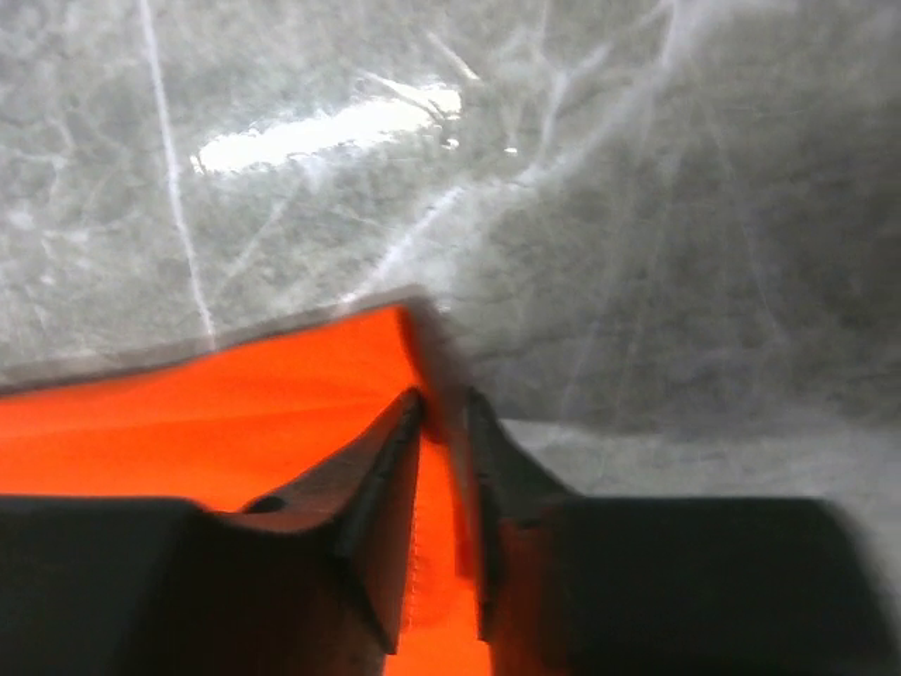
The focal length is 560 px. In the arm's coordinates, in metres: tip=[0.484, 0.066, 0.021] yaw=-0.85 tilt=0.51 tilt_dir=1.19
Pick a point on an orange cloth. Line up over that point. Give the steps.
Orange cloth: pixel (214, 430)
Spot straight below the gripper: (447, 394)
Offset right in the picture ≈ -0.072 m
Offset up in the picture ≈ -0.019 m
Picture right, in the arm's axes = (cos(yaw), sin(yaw)) = (cos(-0.85), sin(-0.85)) = (0.660, -0.751)
Picture up, in the arm's axes = (-sin(yaw), cos(yaw)) = (0.751, 0.660)
Move = offset right * picture right + offset up * picture up = -0.072 * (0.660, -0.751) + (-0.019) * (0.751, 0.660) = (-0.062, 0.042) m
Goal = tip + move = (0.484, 0.066) + (-0.062, 0.042) = (0.422, 0.108) m
Length of the move = sqrt((-0.062)^2 + 0.042^2) = 0.075 m
Already lined up (within 0.02 m)? 0.075 >= 0.02, so no
